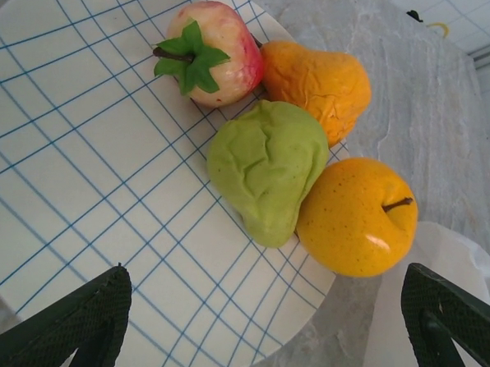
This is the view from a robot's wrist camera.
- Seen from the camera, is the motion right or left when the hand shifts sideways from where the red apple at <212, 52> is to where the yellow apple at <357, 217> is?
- right
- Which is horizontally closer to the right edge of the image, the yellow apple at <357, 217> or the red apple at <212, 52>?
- the yellow apple
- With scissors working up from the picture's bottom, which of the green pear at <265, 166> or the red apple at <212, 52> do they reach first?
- the green pear
